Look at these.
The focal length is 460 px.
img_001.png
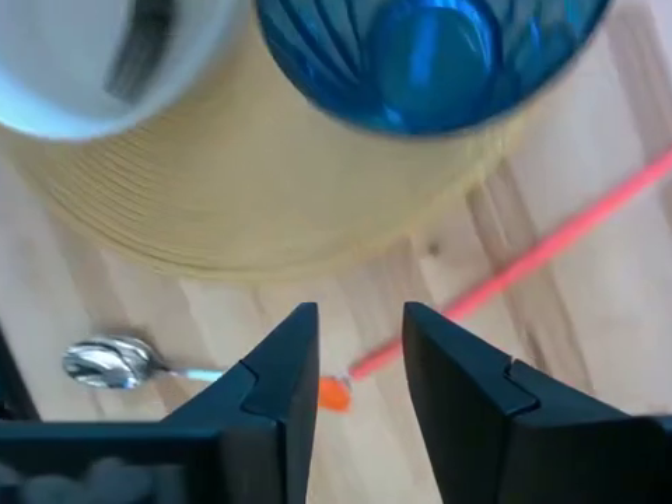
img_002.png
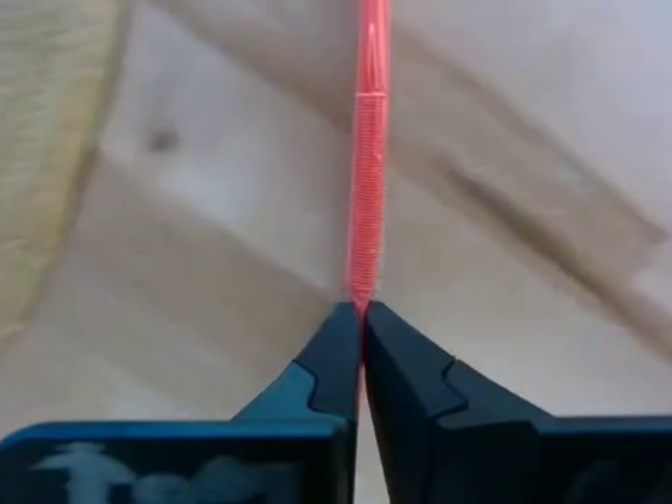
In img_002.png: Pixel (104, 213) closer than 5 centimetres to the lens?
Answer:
Nope
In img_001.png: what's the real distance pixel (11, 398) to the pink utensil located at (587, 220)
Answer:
36.9 centimetres
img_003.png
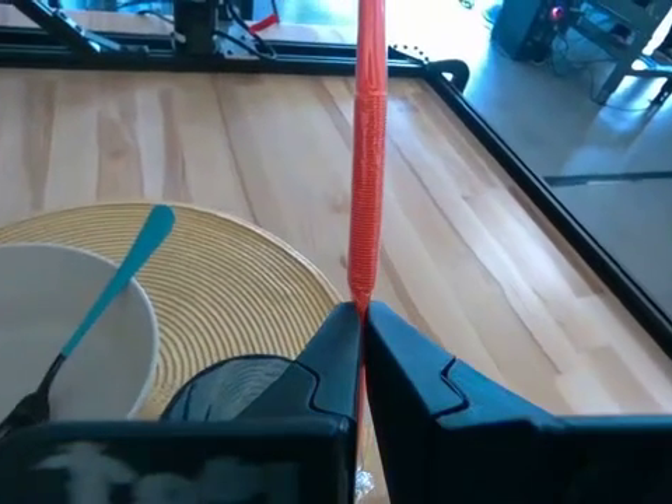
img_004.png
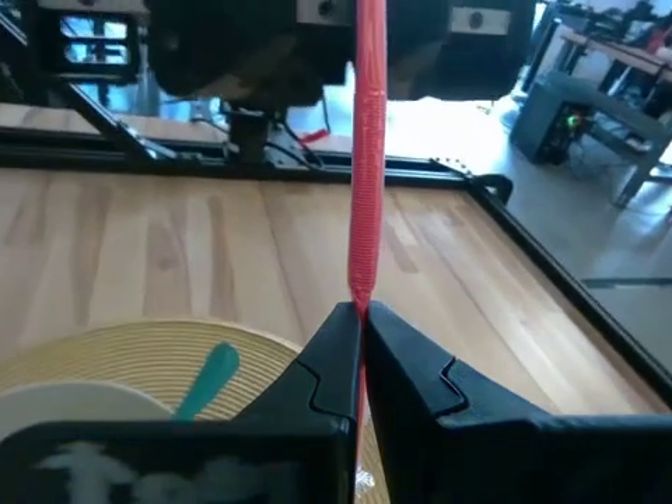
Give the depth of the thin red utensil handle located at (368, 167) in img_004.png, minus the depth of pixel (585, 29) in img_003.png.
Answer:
-307.0 centimetres
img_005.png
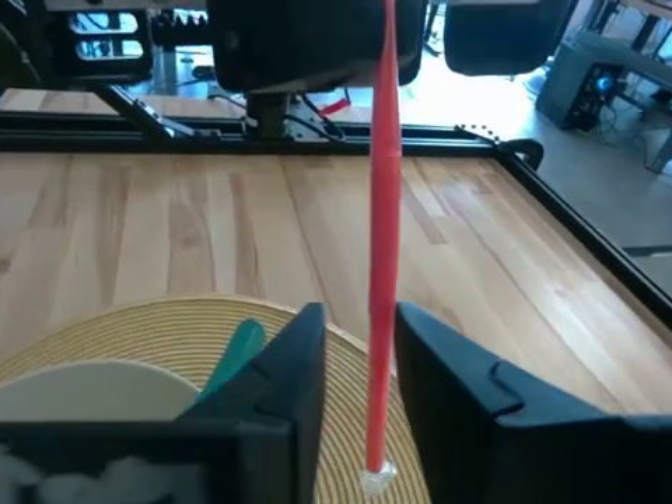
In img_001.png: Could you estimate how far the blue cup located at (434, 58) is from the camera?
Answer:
21.3 centimetres
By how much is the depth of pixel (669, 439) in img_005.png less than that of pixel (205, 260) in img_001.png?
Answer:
22.3 centimetres
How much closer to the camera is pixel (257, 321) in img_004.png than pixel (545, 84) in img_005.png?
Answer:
300.2 centimetres
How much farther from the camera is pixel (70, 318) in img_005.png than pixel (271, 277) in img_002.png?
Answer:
26.3 centimetres
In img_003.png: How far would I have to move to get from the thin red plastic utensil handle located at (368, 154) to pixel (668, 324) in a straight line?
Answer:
47.9 centimetres
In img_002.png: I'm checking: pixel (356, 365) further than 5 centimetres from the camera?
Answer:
Yep
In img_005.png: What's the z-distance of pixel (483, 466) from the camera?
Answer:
6.4 centimetres
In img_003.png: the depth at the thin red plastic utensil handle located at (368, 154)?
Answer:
10.0 centimetres
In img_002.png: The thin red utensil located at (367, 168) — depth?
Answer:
9.7 centimetres
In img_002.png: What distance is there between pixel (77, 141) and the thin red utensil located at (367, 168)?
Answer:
6.0 centimetres
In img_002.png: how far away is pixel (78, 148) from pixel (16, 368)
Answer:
5.3 centimetres
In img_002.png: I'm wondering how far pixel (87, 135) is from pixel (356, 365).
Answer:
7.0 centimetres
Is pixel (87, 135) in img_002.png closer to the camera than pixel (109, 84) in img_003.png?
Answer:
Yep
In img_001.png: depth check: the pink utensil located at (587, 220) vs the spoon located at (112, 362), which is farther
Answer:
The spoon
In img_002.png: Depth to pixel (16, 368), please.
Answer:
10.1 centimetres
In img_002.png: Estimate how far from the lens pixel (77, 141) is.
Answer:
9.1 centimetres
